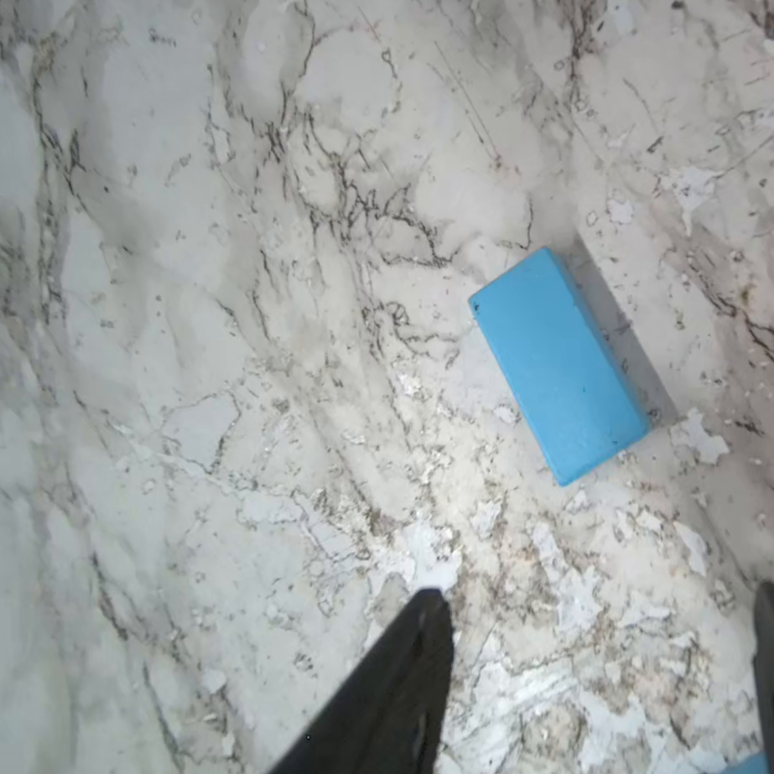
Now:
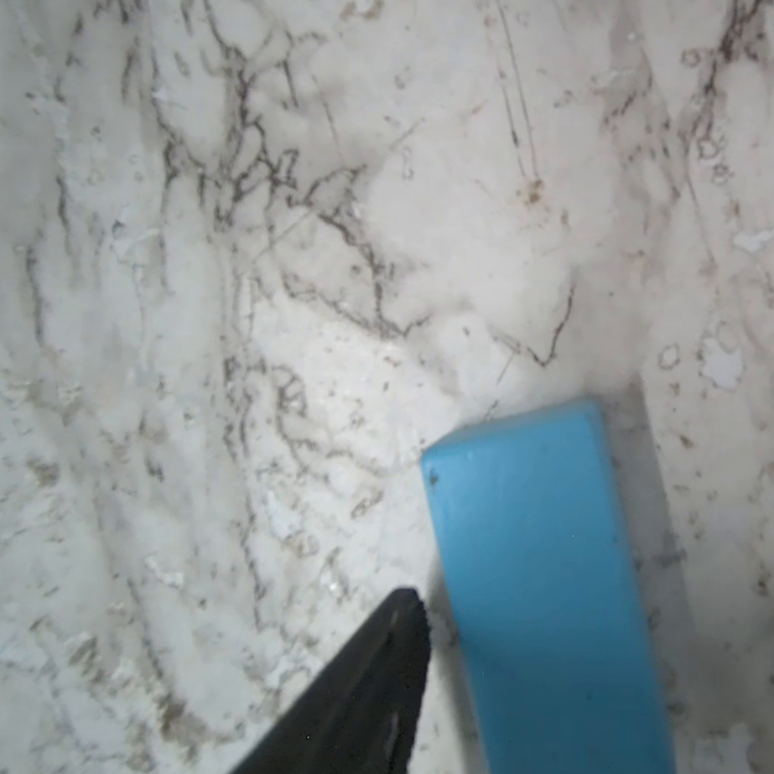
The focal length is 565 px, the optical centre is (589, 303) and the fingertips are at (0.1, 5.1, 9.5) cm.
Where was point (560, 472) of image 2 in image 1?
[536, 278]
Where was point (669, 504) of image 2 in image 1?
[615, 297]
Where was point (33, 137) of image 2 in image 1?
[245, 235]
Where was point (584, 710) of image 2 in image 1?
[582, 398]
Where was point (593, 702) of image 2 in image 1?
[585, 392]
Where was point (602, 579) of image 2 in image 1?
[580, 336]
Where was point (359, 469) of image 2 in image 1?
[443, 341]
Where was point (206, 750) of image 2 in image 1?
[397, 534]
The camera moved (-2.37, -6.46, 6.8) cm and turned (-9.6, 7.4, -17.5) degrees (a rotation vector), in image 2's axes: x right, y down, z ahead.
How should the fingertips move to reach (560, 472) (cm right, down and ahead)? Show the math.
Match in image 1: (536, 278)
Lens distortion: small
With the camera's turn undone = (536, 278) rotated by (9.6, -7.4, 17.5) degrees = (485, 154)
Disparity in y = 154 - 472 = -318 px
Pixels from centre = 154 - 303 = -149 px
Depth = (focal length * move down - pixels from centre * move ahead) / disparity = (565 * (-6.46) - (-149) * 6.8) / (-318) = (-3649.9 - (-1013.2)) / (-318) = -2636.7 / (-318) = 8.3 cm
Right of the camera: about -0.4 cm
Down from the camera: about 2.3 cm
Offset = (right, down, depth) - fingertips = (-0.4, 2.3, 8.3) - (0.1, 5.1, 9.5) = (-0.5, -2.8, -1.2) cm
Between the fingers? no
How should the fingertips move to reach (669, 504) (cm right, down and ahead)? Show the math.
Match in image 1: (615, 297)
Lens distortion: small
With the camera's turn undone = (615, 297) rotated by (9.6, -7.4, 17.5) degrees = (558, 200)
Disparity in y = 200 - 504 = -304 px
Pixels from centre = 200 - 303 = -103 px
Depth = (focal length * move down - pixels from centre * move ahead) / disparity = (565 * (-6.46) - (-103) * 6.8) / (-304) = (-3649.9 - (-700.4)) / (-304) = -2949.5 / (-304) = 9.7 cm
Right of the camera: about 1.4 cm
Down from the camera: about 3.2 cm
Offset = (right, down, depth) - fingertips = (1.4, 3.2, 9.7) - (0.1, 5.1, 9.5) = (1.3, -1.9, 0.2) cm
Between the fingers? maybe
